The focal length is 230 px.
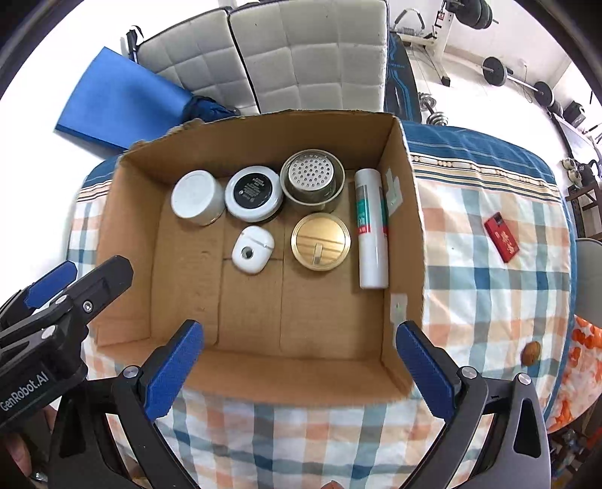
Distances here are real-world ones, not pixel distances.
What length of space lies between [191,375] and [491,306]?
1.196 feet

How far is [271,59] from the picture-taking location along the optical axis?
45.2 cm

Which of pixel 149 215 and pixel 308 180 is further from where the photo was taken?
pixel 149 215

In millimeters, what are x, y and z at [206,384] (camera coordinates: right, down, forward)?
(-81, 114, 170)

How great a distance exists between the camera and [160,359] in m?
0.074

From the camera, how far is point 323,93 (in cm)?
56.8

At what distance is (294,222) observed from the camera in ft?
0.905

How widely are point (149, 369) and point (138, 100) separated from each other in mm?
807

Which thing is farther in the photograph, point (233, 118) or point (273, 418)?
point (273, 418)

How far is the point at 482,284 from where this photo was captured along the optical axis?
22.9cm

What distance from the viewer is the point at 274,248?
10.85 inches

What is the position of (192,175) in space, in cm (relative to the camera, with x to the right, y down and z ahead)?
(-13.7, -10.4, 26.5)

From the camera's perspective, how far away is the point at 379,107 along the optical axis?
592 millimetres

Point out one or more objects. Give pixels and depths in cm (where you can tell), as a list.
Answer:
- open brown cardboard box (263, 370): 21.5 cm
- small red rectangular packet (502, 237)
- small white rounded earbud-style case (252, 250): 27.0 cm
- black top label (253, 191): 26.7 cm
- round white lidded jar (195, 197): 26.0 cm
- round gold metal lid (320, 240): 24.3 cm

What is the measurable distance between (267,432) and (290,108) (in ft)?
2.647

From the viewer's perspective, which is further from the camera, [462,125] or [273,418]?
[462,125]

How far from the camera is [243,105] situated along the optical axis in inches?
27.70

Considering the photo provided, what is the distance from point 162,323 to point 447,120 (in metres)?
1.495
